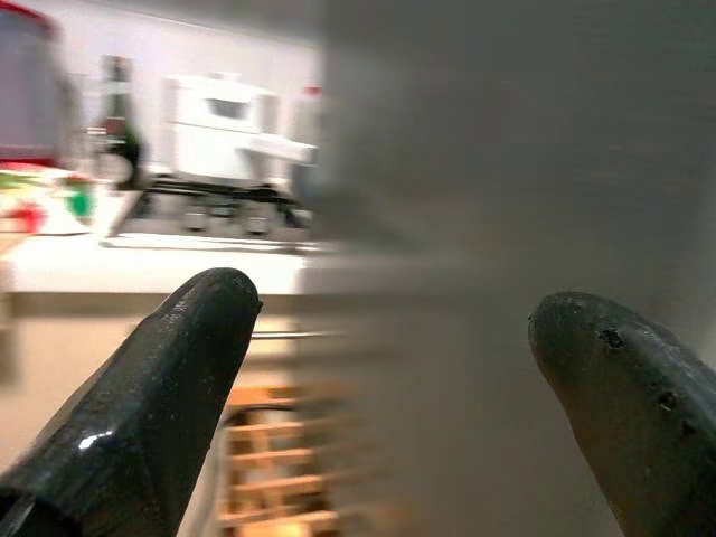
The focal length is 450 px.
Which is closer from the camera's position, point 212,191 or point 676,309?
point 676,309

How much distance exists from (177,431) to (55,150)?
3.095ft

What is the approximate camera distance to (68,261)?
18.52 inches

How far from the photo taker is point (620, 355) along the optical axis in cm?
7.3

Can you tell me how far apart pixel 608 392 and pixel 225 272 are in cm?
7.6

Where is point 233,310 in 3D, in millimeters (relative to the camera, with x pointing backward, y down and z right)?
(-89, 9, -24)

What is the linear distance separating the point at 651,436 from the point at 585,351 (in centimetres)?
1.8

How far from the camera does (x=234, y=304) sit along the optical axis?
0.090 m

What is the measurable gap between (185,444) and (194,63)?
1014 mm

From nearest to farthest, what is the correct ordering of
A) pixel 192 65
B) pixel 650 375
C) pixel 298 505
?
pixel 650 375 → pixel 298 505 → pixel 192 65

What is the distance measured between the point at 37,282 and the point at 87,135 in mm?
477

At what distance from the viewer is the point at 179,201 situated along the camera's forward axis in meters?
0.729

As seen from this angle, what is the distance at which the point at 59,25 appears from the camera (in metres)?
0.848

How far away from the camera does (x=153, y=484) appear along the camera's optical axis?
61 millimetres

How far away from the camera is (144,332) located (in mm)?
72

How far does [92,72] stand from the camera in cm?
86.6

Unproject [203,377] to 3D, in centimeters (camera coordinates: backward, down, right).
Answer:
(-7.4, 1.9, -2.5)

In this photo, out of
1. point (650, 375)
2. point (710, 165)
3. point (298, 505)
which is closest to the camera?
point (650, 375)

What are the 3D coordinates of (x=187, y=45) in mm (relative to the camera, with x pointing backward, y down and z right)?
(-906, -439, -343)

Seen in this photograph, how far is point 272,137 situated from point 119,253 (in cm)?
36.9

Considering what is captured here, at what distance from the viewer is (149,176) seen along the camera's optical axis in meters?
0.883

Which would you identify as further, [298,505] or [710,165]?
[298,505]
